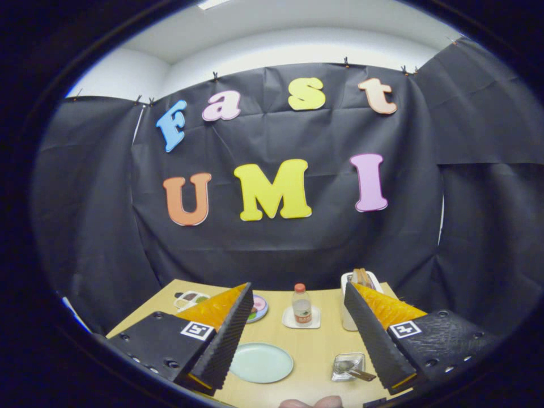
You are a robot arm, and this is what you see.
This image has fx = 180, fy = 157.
[INFO] viewer distance to the point at (427, 293): 63.6 centimetres.
[INFO] measured depth of the point at (406, 260): 72.2 centimetres.
[INFO] range to the point at (237, 110): 84.6 centimetres.
[INFO] distance from camera to the point at (171, 222): 96.4 centimetres.
[INFO] distance between the point at (239, 104) and the point at (171, 222): 84.6 centimetres.
